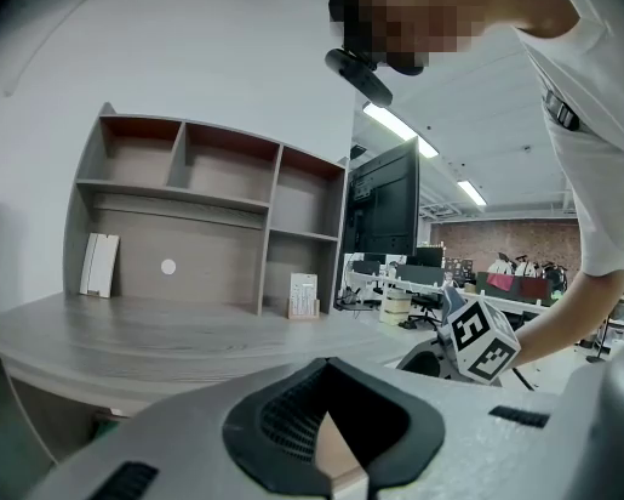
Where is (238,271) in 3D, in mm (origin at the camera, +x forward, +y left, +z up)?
(630, 266, -73)

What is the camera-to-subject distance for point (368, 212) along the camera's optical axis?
1.207 meters

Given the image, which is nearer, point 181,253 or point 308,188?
point 181,253

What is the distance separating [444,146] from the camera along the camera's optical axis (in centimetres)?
229.1

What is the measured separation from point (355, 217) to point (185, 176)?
3.536ft

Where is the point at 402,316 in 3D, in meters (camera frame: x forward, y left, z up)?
(2.800, -1.569, -1.127)

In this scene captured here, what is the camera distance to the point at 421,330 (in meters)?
2.476

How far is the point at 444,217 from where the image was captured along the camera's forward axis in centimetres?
426.8

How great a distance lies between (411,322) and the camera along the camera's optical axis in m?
2.683

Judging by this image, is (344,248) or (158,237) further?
(344,248)

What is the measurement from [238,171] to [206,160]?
0.120m

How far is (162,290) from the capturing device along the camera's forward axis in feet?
1.698

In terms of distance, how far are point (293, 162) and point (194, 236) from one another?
0.443m

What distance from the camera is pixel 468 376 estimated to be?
0.143 m

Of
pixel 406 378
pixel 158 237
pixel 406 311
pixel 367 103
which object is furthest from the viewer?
pixel 406 311

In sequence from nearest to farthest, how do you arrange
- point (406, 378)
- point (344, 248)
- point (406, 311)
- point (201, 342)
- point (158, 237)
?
point (406, 378)
point (201, 342)
point (158, 237)
point (344, 248)
point (406, 311)

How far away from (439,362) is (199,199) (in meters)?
0.692

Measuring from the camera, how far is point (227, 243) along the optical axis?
2.012 ft

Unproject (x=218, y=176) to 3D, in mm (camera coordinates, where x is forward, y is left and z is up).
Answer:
(599, 330, 264)

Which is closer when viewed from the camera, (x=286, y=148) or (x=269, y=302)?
(x=286, y=148)

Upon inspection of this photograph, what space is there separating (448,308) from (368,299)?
299.2cm

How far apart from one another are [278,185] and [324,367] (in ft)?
2.274

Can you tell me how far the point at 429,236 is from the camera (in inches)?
175.63
